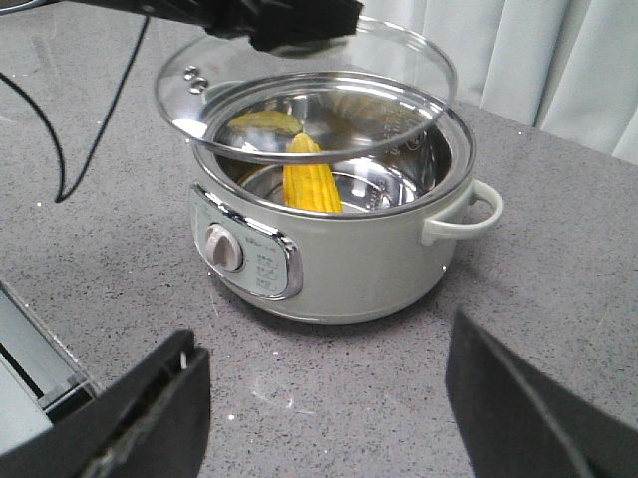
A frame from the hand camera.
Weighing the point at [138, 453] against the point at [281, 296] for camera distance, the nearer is the point at [138, 453].
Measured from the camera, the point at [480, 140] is 26.8 in away.
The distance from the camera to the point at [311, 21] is 13.2 in.
